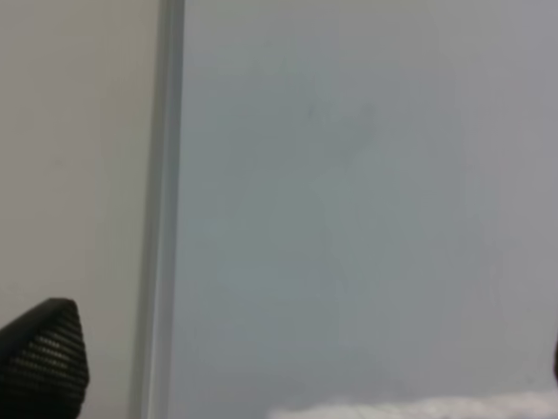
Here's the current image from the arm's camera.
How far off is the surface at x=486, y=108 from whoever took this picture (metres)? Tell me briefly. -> 0.451 m, roughly.
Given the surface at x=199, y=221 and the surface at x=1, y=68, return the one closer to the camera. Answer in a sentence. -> It looks like the surface at x=199, y=221 is nearer.
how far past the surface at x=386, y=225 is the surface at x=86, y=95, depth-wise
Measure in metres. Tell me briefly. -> Just about 0.099 m.
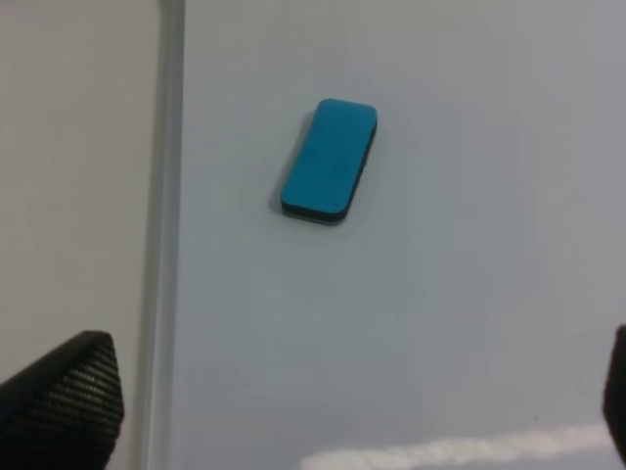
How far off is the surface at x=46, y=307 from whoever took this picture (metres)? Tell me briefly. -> 0.383 m, roughly.
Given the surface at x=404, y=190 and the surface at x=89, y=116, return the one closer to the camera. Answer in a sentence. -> It looks like the surface at x=404, y=190 is nearer.
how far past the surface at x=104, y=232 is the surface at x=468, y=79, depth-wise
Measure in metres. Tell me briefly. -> Just about 0.072 m.
